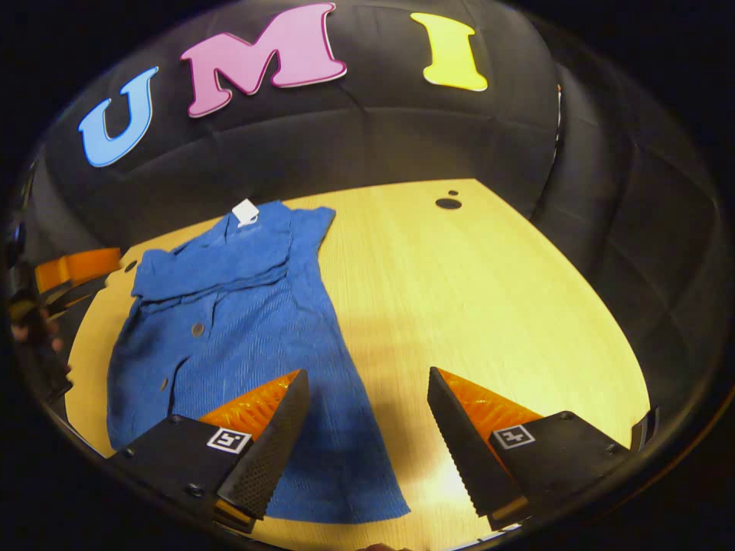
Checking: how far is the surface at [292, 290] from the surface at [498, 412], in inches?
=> The distance of the surface at [292, 290] from the surface at [498, 412] is about 10.2 inches.
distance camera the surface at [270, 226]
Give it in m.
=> Measured from the camera, the surface at [270, 226] is 0.438 meters away.
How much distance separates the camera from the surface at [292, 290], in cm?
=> The camera is separated from the surface at [292, 290] by 28.7 centimeters.
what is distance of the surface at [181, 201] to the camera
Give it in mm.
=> Looking through the camera, the surface at [181, 201] is about 485 millimeters away.
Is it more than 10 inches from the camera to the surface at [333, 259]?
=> Yes.
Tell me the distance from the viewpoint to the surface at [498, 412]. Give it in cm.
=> In this image, the depth of the surface at [498, 412] is roughly 8.3 centimeters.
